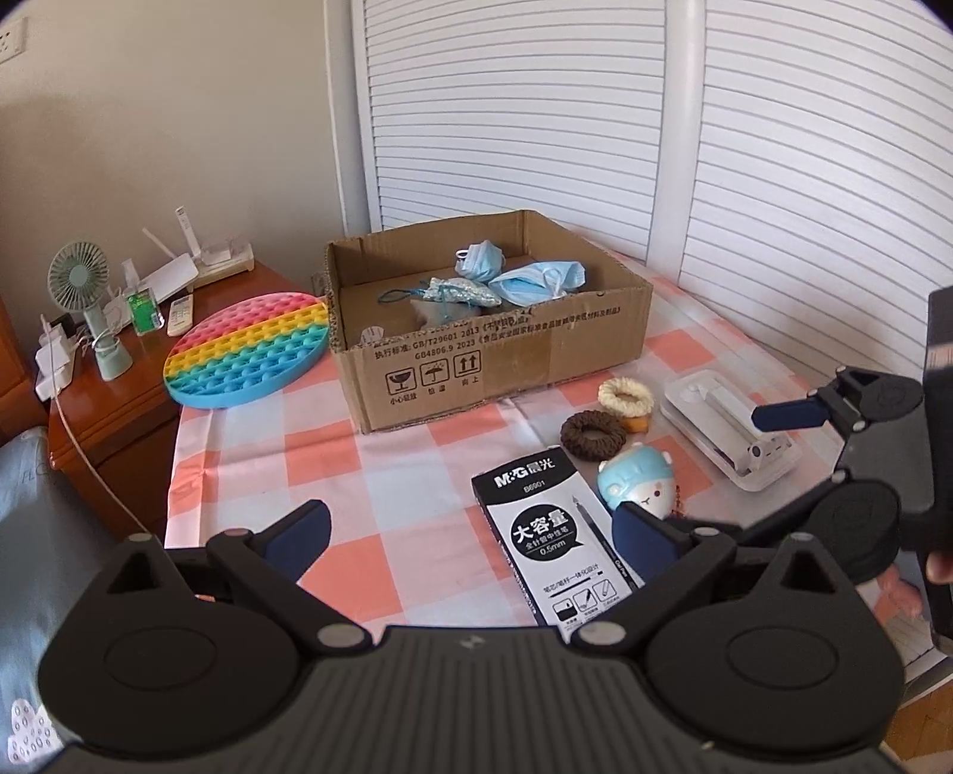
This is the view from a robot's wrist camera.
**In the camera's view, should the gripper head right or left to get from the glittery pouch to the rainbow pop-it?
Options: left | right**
left

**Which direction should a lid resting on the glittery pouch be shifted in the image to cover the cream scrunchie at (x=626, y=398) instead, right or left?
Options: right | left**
right

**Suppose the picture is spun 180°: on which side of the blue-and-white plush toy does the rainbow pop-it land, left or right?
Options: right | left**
right

